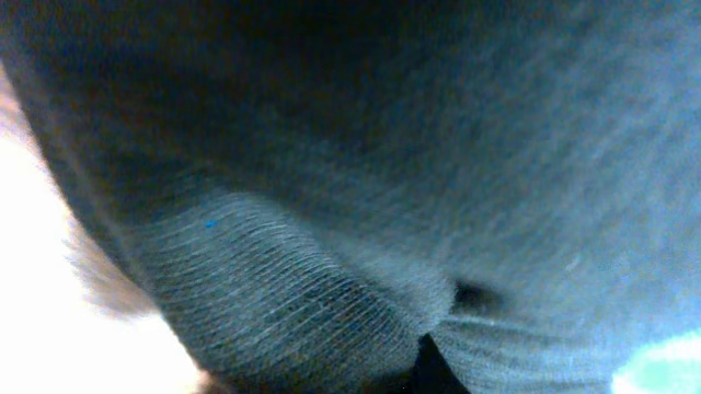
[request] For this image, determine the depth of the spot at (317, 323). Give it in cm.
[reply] 7.9 centimetres
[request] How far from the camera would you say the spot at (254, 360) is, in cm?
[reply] 7.8 centimetres
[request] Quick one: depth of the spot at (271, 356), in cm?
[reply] 7.8 centimetres
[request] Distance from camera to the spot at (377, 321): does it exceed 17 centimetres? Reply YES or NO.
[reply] NO
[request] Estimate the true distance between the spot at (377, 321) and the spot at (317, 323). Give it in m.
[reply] 0.014 metres
